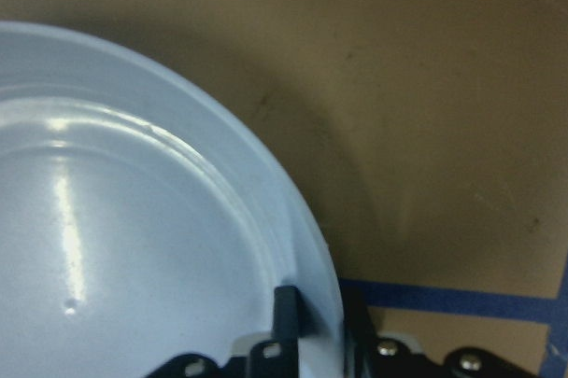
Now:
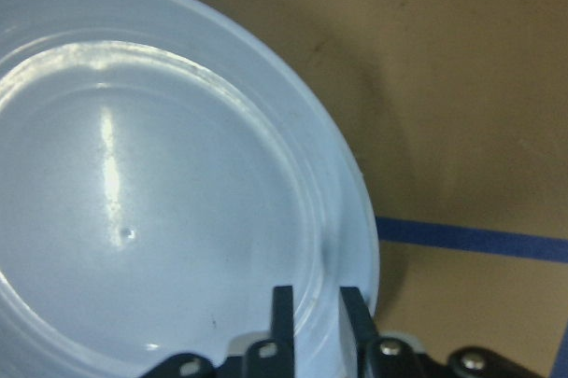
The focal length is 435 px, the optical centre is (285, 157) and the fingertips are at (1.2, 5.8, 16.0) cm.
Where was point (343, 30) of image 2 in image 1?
[290, 82]
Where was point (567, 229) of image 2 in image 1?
[528, 285]
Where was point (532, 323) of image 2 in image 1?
out of view
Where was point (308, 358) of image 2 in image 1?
out of view
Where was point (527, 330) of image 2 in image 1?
out of view
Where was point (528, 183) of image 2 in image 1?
[485, 239]
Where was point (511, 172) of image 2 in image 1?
[468, 227]
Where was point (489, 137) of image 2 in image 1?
[443, 191]
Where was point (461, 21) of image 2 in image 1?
[409, 72]
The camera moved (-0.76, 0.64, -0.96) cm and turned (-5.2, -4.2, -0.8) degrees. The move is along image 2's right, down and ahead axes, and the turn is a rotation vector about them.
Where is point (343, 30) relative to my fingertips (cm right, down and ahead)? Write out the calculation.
Match in image 1: (290, 82)
Lens distortion: small
With the camera's turn undone = (290, 82) rotated by (5.2, 4.2, 0.8) degrees = (324, 41)
Shift in x = 324 - 343 = -19 px
Pixels from centre = 324 - 285 = 39 px
Depth = (focal length * move right - pixels from centre * move ahead) / shift = (435 * (-0.76) - 39 * (-0.96)) / (-19) = (-330.6 - (-37.44)) / (-19) = -293.16 / (-19) = 15.4 cm
Right of the camera = (x - centre x) * depth / focal length = (343 - 285) * 15.4 / 435 = 2.1 cm
Down from the camera = (y - centre y) * depth / focal length = (30 - 157) * 15.4 / 435 = -4.5 cm
Offset = (right, down, depth) - fingertips = (2.1, -4.5, 15.4) - (1.2, 5.8, 16.0) = (0.9, -10.3, -0.6) cm
Would closing now pinch that exact spot? no
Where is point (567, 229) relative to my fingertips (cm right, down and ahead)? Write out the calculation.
Match in image 1: (528, 285)
Lens distortion: small
With the camera's turn undone = (528, 285) rotated by (5.2, 4.2, 0.8) degrees = (564, 251)
Shift in y = 251 - 229 = 22 px
Pixels from centre = 251 - 157 = 94 px
Depth = (focal length * move down - pixels from centre * move ahead) / shift = (435 * 0.64 - 94 * (-0.96)) / 22 = (278.4 - (-90.24)) / 22 = 368.64 / 22 = 16.8 cm
Right of the camera = (x - centre x) * depth / focal length = (567 - 285) * 16.8 / 435 = 10.9 cm
Down from the camera = (y - centre y) * depth / focal length = (229 - 157) * 16.8 / 435 = 2.8 cm
Offset = (right, down, depth) - fingertips = (10.9, 2.8, 16.8) - (1.2, 5.8, 16.0) = (9.7, -3.0, 0.8) cm
Would closing now pinch that exact spot? no
